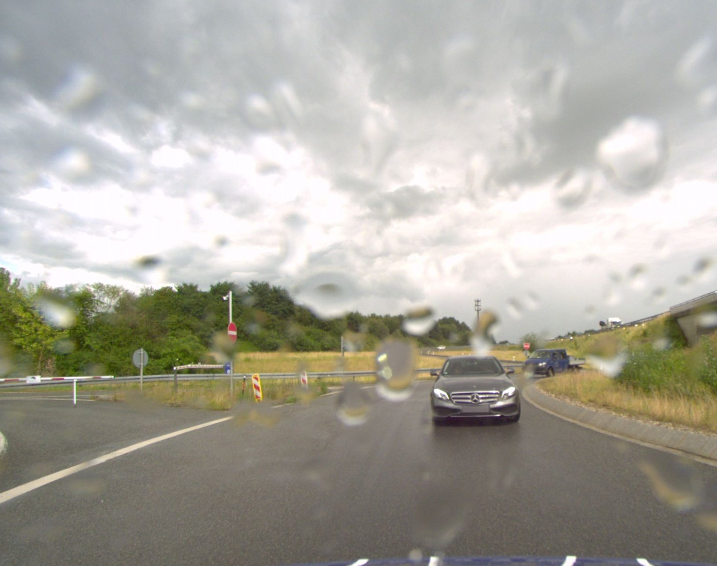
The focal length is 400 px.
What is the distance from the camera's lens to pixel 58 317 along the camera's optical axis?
3243cm

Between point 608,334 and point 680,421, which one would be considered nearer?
point 680,421

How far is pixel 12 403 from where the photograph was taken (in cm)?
1740

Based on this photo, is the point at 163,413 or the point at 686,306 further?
the point at 686,306

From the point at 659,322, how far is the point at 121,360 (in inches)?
2293

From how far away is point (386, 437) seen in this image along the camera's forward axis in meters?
7.63

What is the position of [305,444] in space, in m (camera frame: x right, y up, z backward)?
(-0.90, -2.96, -7.35)

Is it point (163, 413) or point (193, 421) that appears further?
point (163, 413)

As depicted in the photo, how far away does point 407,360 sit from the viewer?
66.4m

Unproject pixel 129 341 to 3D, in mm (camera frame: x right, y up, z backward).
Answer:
(-17750, -5057, -36411)

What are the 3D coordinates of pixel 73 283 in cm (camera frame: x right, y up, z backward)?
(-2282, -55, -3940)

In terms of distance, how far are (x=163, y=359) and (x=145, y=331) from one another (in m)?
4.67

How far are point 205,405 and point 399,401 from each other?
6.26m

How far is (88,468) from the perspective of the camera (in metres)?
6.60

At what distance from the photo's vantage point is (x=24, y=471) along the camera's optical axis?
22.0ft

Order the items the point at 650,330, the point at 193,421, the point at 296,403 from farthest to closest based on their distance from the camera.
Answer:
the point at 650,330
the point at 296,403
the point at 193,421

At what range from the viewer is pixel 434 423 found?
7942mm

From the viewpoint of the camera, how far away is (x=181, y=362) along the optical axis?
36.1m

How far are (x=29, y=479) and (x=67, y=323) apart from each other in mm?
29504

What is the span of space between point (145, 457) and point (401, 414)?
586 cm

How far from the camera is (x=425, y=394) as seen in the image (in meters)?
16.2

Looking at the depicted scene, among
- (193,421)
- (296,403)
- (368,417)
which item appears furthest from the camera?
(296,403)

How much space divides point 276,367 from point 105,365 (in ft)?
62.3
